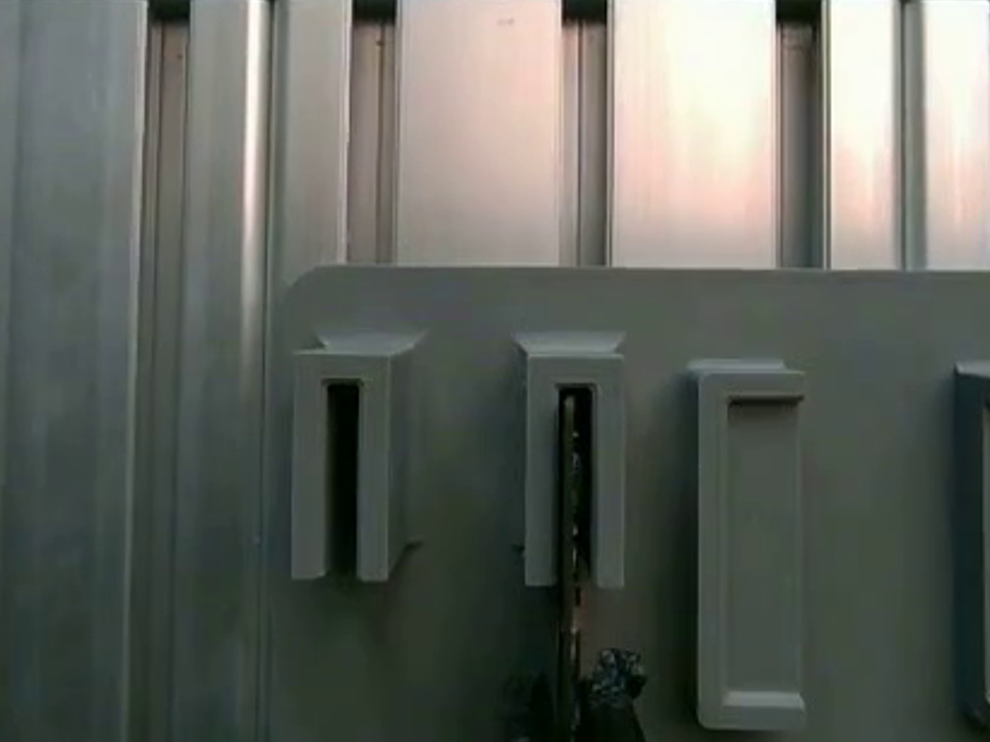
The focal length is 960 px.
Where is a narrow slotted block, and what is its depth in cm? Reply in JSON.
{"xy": [747, 401], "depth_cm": 15.9}
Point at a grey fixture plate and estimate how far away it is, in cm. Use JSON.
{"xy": [861, 601], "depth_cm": 16.7}
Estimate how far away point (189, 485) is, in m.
0.18
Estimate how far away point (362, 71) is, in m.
0.18
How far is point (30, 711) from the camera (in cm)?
17.7
